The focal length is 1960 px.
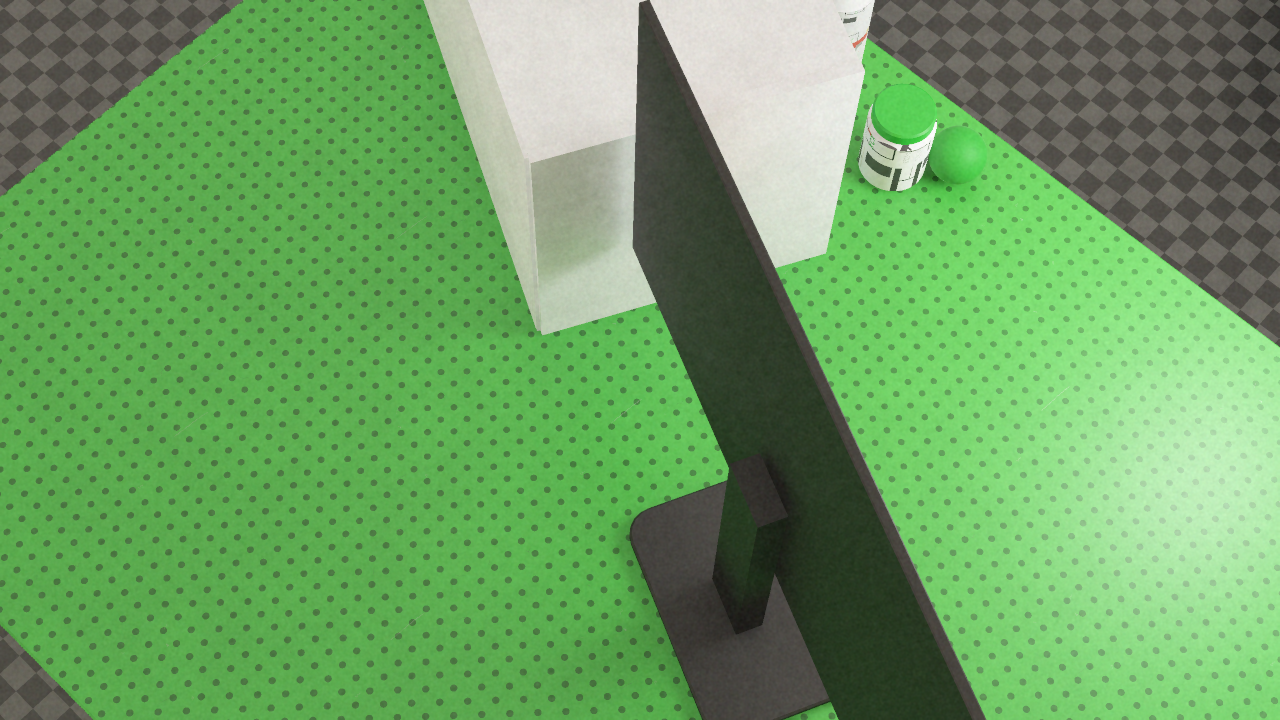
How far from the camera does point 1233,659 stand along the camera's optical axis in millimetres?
1718

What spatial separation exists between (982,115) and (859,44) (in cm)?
104.3

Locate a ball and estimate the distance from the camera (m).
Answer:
[958,155], 1.870 m

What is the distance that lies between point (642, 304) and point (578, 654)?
1.130ft

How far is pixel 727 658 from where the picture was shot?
170.1 cm

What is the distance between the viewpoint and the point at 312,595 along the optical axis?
68.09 inches

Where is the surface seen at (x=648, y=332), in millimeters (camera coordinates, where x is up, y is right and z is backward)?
(26, 8, -1844)

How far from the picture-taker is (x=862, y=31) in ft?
6.246

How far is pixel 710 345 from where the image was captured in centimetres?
154.2

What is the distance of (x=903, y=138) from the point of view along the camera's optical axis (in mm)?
1823

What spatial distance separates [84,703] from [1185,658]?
956 millimetres

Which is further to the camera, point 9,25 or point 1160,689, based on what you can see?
point 9,25

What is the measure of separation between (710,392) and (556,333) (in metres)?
0.279

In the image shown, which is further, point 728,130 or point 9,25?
point 9,25

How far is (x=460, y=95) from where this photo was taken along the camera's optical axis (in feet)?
6.264

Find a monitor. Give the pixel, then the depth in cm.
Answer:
(785, 474), 143.9 cm

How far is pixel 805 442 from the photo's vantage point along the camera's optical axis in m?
1.347

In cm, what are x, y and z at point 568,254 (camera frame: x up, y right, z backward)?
(9.2, -6.2, -171.4)

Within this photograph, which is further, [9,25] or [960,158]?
[9,25]
